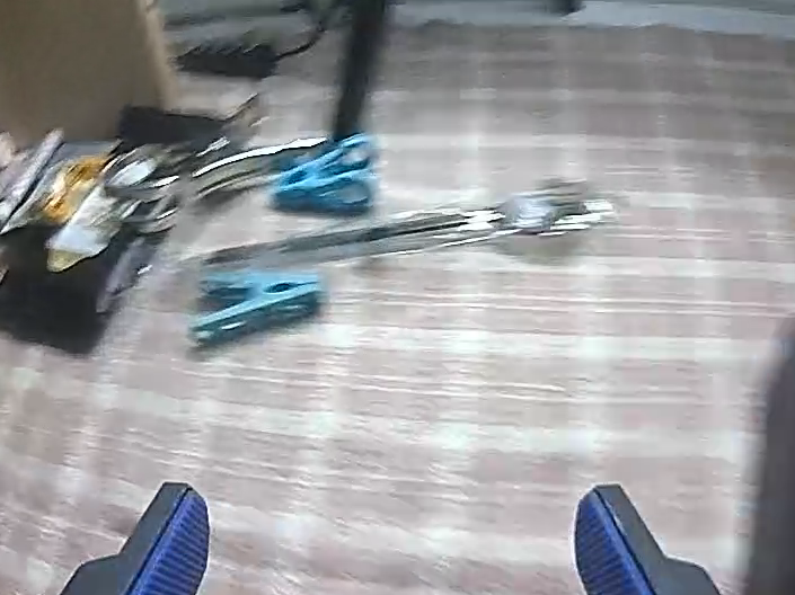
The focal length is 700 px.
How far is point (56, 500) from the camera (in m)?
0.239
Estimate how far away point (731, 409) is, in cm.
22.4
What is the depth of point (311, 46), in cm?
40.9
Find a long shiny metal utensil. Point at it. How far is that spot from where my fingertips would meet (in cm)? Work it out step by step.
Where the fingertips would meet: at (395, 504), depth ≈ 12.9 cm
Long shiny metal utensil: at (559, 210), depth ≈ 28.2 cm
Ahead = object depth − fingertip depth = 28.2 − 12.9 = 15.3 cm
Right of the fingertips ≈ 7.0 cm
Down from the fingertips ≈ -7.9 cm
Distance = √(ahead² + right² + down²) = √(15.3² + 7.0² + (-7.9)²) = 18.6 cm
